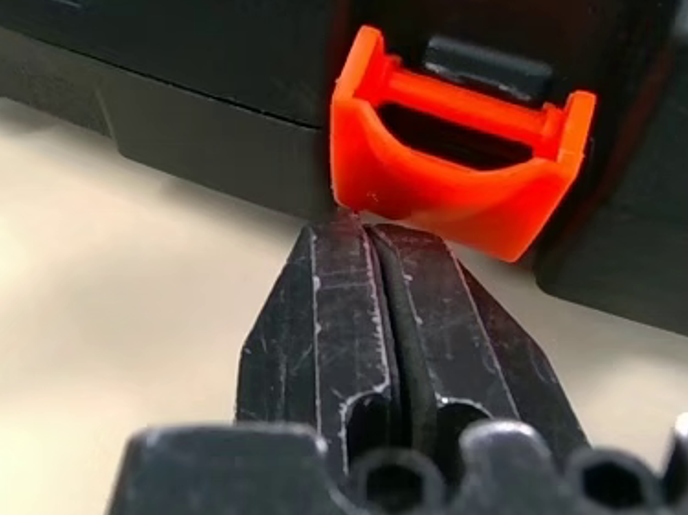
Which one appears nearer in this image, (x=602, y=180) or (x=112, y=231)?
(x=602, y=180)

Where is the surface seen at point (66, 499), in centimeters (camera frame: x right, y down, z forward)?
(-3.9, 3.4, 10.0)

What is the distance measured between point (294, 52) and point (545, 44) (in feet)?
0.101

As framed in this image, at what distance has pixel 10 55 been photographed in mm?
110

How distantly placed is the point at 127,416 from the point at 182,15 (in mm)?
59

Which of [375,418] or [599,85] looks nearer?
[375,418]

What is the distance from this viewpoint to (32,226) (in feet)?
0.419

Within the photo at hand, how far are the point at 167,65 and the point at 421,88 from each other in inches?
1.41

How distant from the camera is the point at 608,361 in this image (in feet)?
0.376

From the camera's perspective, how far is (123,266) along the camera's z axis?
4.87 inches

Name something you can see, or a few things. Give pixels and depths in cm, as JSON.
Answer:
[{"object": "unsnapped latch", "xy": [465, 142], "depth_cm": 9.1}]

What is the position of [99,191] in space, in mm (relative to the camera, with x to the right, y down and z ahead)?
(-46, -13, 133)

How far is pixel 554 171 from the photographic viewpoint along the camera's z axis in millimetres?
80

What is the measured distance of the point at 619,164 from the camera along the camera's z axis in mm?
87

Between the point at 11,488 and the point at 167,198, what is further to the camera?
the point at 167,198

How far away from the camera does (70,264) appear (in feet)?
0.405

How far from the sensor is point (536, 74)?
3.53 inches

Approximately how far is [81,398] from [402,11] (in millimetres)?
73
